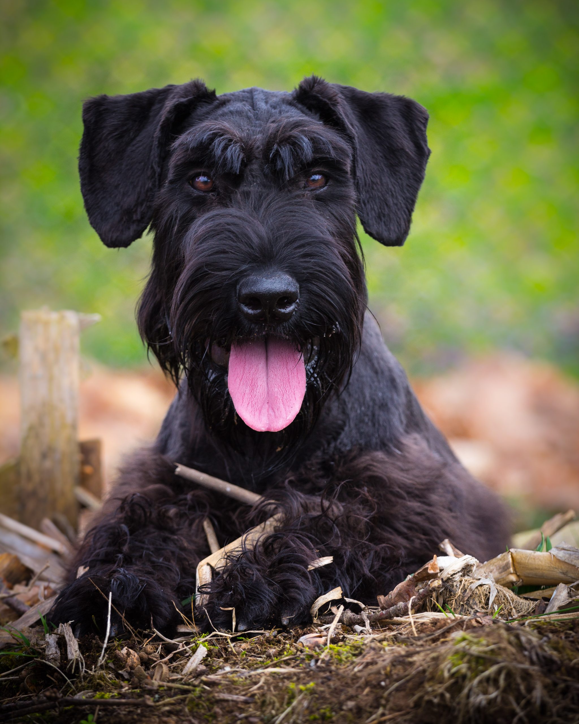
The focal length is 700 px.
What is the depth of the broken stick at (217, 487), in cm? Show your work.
Opposite edges: (175, 468), (257, 501)
Physical size: about 37.2 cm
Apparent size = sqrt((257 - 175)^2 + (501 - 468)^2) = 88 px
Distance = focal length * physical size / apparent size = 700 * 37.2 / 88 = 295.9 cm
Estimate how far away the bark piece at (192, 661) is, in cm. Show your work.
Opposite edges: (204, 646), (184, 675)
Physical size: about 10.2 cm
Apparent size = sqrt((204 - 184)^2 + (675 - 646)^2) = 35 px
Distance = focal length * physical size / apparent size = 700 * 10.2 / 35 = 204.0 cm
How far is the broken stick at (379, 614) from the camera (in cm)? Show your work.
Opposite edges: (320, 622), (441, 583)
Physical size: about 40.0 cm
Apparent size = sqrt((441 - 320)^2 + (622 - 583)^2) = 127 px
Distance = focal length * physical size / apparent size = 700 * 40.0 / 127 = 220.5 cm
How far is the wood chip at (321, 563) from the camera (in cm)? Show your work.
Opposite edges: (307, 567), (333, 558)
Physical size: about 9.4 cm
Apparent size = sqrt((333 - 307)^2 + (567 - 558)^2) = 28 px
Distance = focal length * physical size / apparent size = 700 * 9.4 / 28 = 235.0 cm
